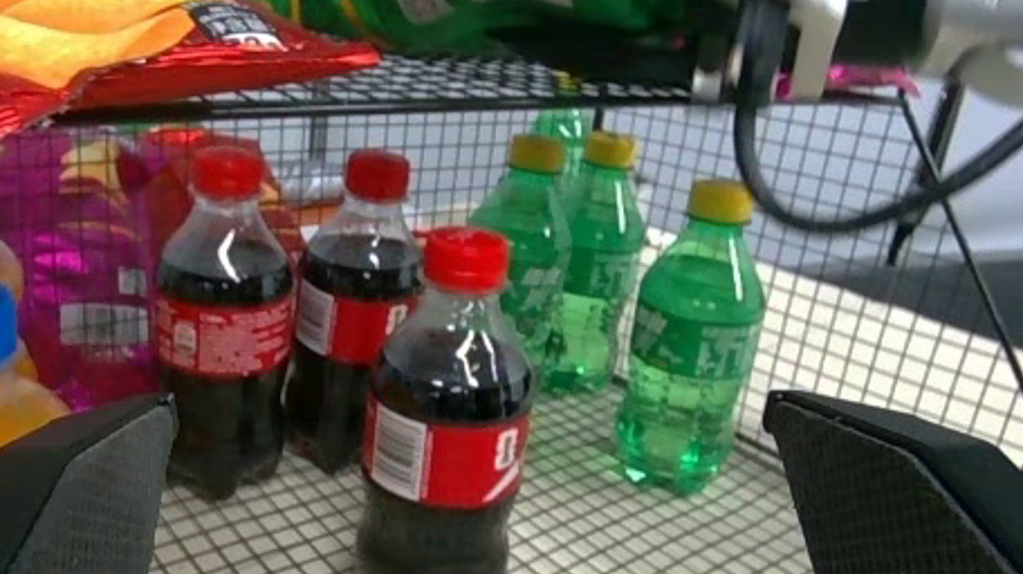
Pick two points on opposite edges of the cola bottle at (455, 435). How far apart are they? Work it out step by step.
Physical size ~ 5.9 cm
Edges: (366, 426), (524, 443)
Size in pixels = sqrt((524 - 366)**2 + (443 - 426)**2) = 159 px
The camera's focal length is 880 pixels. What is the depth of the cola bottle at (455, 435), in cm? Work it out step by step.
Depth = focal length * physical size / size in pixels = 880 * 5.9 / 159 = 32.7 cm
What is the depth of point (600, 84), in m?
0.278
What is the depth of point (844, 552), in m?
0.086
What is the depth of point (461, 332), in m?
0.316
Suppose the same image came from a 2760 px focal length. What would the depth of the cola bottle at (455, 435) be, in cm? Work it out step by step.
Depth = focal length * physical size / size in pixels = 2760 * 5.9 / 159 = 102.4 cm
